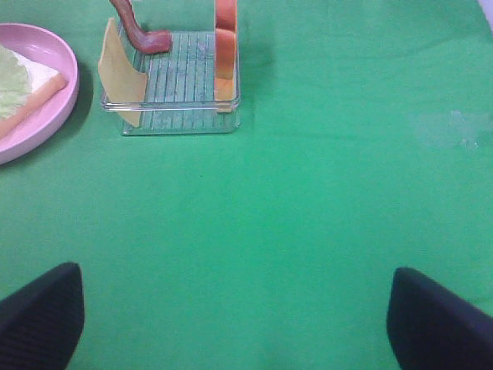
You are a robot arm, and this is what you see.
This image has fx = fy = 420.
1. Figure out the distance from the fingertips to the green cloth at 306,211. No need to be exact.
Roughly 0.26 m.
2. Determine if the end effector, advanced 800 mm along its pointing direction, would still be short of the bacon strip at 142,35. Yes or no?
no
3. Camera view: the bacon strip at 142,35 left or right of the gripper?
Left!
